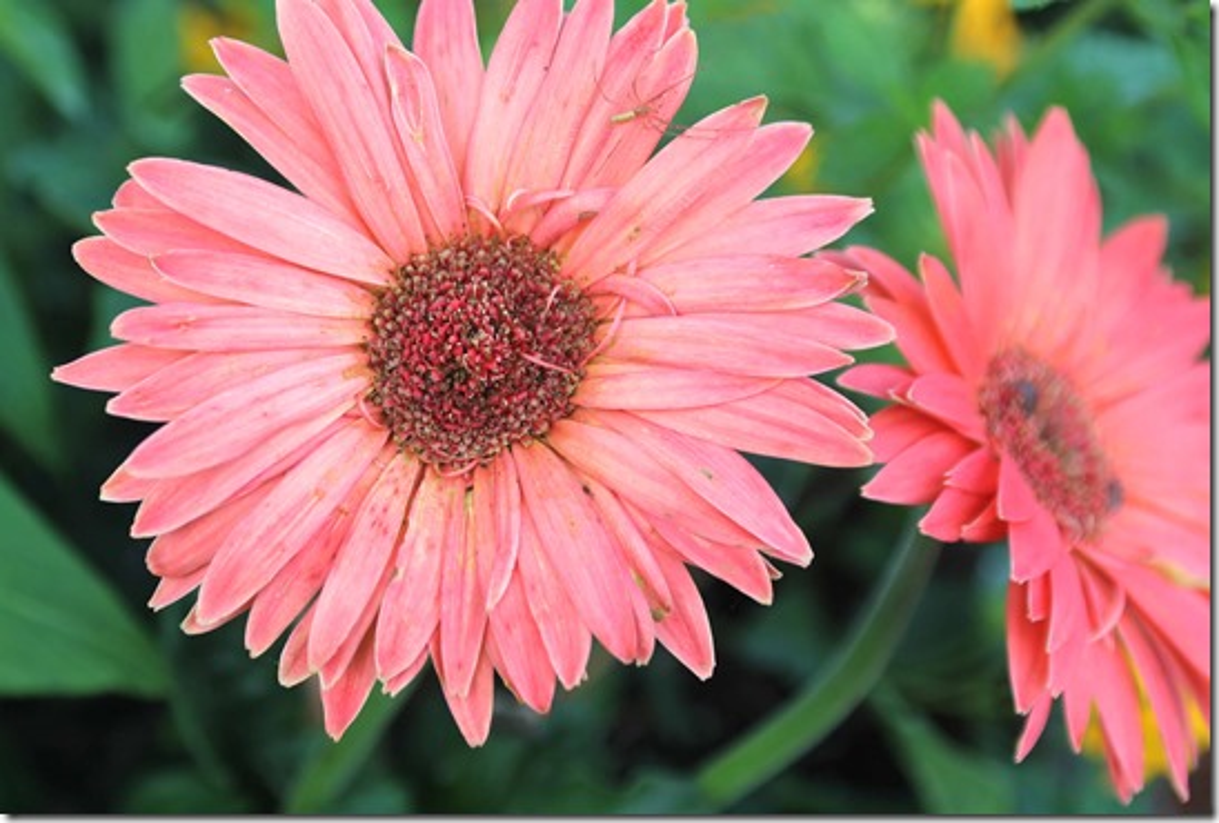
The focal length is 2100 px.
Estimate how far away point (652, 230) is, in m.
0.231
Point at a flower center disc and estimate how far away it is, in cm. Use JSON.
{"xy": [477, 350], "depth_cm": 24.5}
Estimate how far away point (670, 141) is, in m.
0.231
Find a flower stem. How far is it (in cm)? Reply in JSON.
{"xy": [828, 681], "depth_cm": 28.0}
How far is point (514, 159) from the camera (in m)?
0.233
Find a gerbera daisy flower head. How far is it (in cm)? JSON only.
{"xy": [1062, 432], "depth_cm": 27.5}
